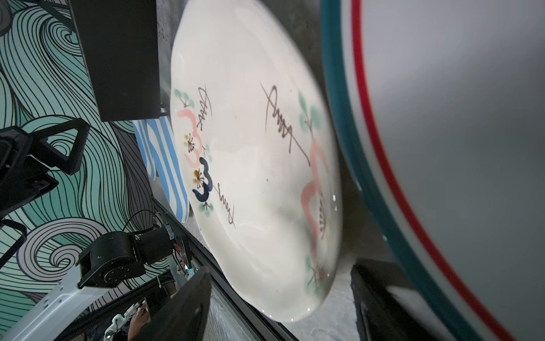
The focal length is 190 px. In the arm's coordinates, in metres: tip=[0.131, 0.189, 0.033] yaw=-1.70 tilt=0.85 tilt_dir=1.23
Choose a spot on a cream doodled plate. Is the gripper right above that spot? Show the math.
Cream doodled plate: pixel (256, 149)
Spot straight below the gripper: (301, 258)
Error right in the picture: about -0.042 m
Error up in the picture: about 0.050 m
Picture right, in the arm's axes = (cos(yaw), sin(yaw)) = (cos(-1.70), sin(-1.70)) = (-0.129, -0.992)
Picture up, in the arm's axes = (-sin(yaw), cos(yaw)) = (0.992, -0.129)
Move = error right * picture right + error up * picture up = -0.042 * (-0.129, -0.992) + 0.050 * (0.992, -0.129) = (0.055, 0.035) m
New position = tip + move = (0.131, 0.189) + (0.055, 0.035) = (0.186, 0.224) m
Length of the move = sqrt(0.055^2 + 0.035^2) = 0.065 m
Lined up (within 0.02 m)? 0.065 >= 0.02, so no
